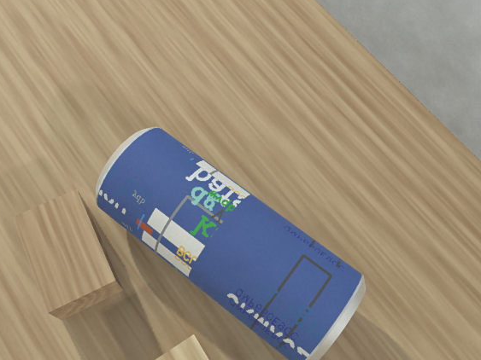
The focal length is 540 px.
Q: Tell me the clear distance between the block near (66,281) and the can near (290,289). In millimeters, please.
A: 6
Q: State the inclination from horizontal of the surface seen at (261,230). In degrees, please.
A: 17
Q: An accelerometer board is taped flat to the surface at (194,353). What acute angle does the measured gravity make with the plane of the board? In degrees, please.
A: 90
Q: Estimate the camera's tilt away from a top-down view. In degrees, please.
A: 22
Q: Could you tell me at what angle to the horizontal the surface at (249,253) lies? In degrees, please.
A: 9
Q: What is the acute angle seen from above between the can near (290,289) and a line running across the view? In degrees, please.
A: 37
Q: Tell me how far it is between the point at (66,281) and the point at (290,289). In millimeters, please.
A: 108
